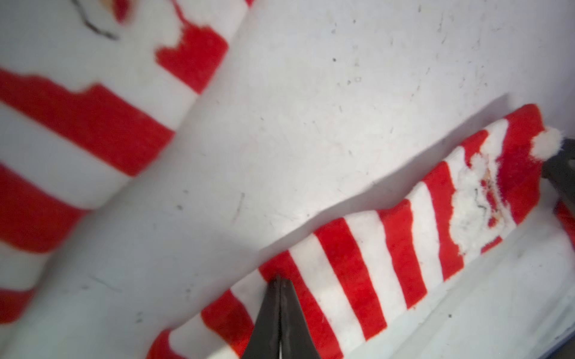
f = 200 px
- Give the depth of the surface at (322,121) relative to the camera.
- 9.0cm
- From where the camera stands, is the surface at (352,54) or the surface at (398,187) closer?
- the surface at (352,54)
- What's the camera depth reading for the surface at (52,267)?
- 7.0cm
